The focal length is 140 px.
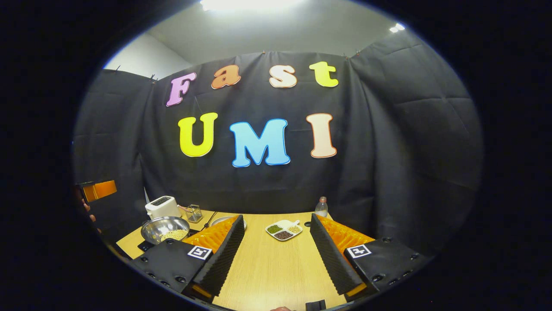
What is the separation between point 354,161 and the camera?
31.67 inches

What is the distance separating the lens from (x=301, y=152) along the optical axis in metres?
0.84

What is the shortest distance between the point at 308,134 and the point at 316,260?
76.1 cm

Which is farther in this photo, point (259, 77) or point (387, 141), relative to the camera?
point (259, 77)

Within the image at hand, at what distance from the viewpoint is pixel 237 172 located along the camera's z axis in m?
0.85

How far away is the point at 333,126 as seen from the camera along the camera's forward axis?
826mm

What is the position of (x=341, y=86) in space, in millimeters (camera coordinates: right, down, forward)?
(472, -603, 809)

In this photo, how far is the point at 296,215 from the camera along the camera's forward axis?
800 millimetres

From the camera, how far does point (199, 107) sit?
2.644 ft

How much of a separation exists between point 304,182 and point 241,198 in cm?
42.9

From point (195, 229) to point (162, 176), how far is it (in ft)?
1.87

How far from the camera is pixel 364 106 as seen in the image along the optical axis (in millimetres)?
786

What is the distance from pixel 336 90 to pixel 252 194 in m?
1.00

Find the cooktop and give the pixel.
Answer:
[144,246]

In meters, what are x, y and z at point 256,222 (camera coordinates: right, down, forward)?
(-0.119, 0.427, 0.736)

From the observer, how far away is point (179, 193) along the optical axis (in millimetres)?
846

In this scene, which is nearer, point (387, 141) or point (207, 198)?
point (387, 141)

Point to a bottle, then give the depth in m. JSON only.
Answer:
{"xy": [321, 207], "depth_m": 0.574}
